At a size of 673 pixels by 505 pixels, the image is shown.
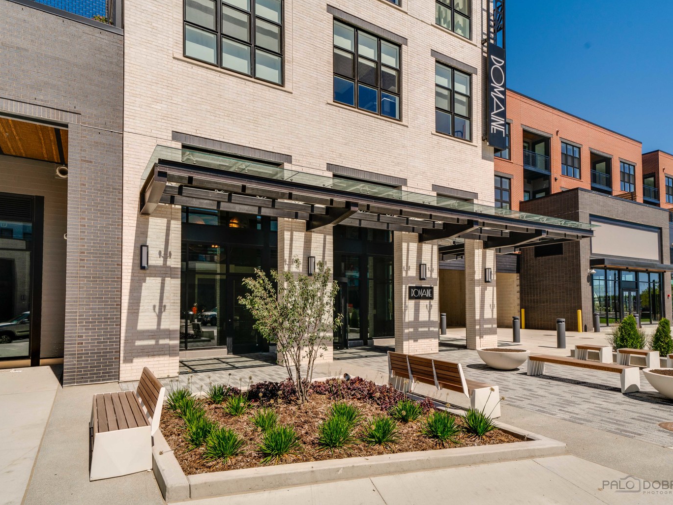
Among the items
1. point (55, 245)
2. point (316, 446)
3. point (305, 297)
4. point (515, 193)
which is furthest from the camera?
point (515, 193)

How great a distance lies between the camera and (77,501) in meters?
4.58

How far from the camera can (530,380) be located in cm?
1088

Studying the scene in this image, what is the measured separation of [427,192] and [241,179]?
814 cm

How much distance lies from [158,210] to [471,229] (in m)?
8.93

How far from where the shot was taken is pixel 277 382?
8.54 m

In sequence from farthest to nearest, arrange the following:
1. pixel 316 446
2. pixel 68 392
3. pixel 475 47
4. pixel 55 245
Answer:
1. pixel 475 47
2. pixel 55 245
3. pixel 68 392
4. pixel 316 446

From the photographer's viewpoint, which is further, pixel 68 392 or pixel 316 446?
pixel 68 392

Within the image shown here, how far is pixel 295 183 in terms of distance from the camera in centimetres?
1063

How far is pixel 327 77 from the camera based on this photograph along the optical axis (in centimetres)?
1425

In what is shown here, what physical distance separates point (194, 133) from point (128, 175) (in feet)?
6.44

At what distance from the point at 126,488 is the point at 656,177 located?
5062 cm

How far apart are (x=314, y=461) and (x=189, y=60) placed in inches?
404

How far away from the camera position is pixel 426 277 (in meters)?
15.9

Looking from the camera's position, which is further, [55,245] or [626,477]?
[55,245]

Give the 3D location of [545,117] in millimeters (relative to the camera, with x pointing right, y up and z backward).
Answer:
(14614, 9387, -32241)

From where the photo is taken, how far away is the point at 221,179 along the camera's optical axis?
975 centimetres

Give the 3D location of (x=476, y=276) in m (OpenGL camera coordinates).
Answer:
(5.28, -0.91, -17.44)

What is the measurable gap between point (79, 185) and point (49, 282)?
3892 mm

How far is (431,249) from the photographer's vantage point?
16.2m

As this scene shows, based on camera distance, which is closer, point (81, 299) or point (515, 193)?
point (81, 299)

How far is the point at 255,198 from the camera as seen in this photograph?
472 inches

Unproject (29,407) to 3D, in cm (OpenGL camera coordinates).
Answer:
(-527, -267, -817)
